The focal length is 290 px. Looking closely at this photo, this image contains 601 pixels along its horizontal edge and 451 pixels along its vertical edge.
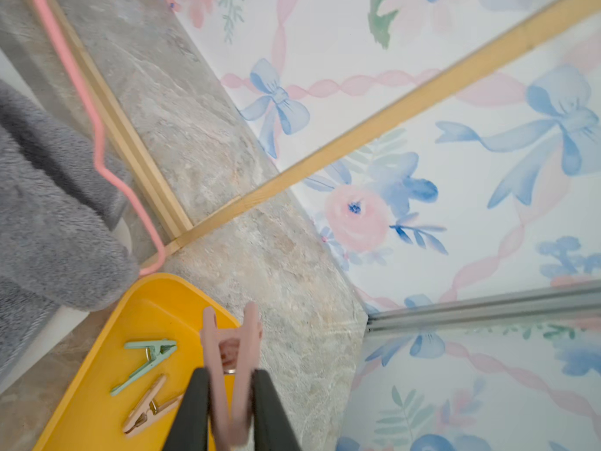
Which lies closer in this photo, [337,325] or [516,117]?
[516,117]

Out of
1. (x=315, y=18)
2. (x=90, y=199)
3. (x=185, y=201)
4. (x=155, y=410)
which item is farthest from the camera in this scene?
(x=315, y=18)

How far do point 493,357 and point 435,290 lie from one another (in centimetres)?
13.6

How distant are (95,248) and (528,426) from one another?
56.8cm

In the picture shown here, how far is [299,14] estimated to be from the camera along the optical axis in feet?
1.590

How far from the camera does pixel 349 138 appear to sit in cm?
21.5

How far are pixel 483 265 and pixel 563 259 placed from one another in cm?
9.7

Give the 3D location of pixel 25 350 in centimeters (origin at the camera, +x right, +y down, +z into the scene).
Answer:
(-16.6, 7.2, 14.7)

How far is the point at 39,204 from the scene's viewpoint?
0.128 metres

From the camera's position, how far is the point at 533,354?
54.1 centimetres

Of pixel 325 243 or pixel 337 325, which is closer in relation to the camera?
pixel 337 325

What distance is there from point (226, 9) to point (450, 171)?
47.0 centimetres

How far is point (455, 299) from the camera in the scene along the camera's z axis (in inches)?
26.09

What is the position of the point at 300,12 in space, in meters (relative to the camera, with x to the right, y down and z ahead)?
(-0.004, -0.327, 0.482)

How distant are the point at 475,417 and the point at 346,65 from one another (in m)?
0.541

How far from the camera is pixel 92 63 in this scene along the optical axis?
30.2 cm

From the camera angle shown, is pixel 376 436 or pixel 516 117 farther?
pixel 376 436

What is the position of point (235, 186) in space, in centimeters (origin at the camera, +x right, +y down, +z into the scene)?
(-11.8, -6.4, 49.9)

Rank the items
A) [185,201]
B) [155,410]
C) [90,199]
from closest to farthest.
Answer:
[90,199] → [155,410] → [185,201]

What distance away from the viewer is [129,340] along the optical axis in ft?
0.939

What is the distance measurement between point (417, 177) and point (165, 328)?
0.473 meters

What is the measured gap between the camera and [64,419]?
223mm

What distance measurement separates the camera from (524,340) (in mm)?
565
